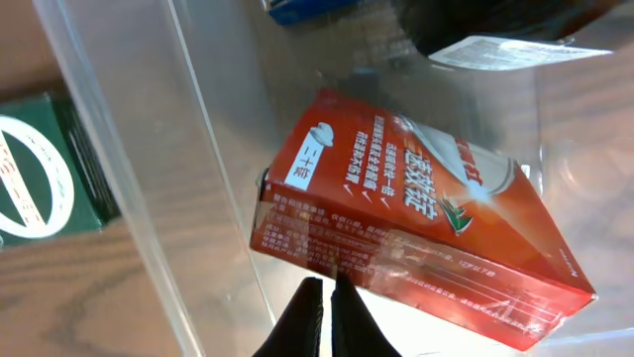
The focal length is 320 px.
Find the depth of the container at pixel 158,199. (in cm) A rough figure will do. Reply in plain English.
Roughly 17cm from the viewpoint.
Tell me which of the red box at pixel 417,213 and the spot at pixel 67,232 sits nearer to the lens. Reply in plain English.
Looks like the red box at pixel 417,213.
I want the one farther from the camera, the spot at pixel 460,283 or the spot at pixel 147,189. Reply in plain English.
It's the spot at pixel 147,189.
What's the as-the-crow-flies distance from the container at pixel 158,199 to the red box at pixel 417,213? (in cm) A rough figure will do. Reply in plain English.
~14cm
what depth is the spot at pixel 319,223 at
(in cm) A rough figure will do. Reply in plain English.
The spot at pixel 319,223 sits about 8cm away.
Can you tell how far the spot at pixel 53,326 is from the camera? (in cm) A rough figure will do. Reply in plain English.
Estimated at 20cm.
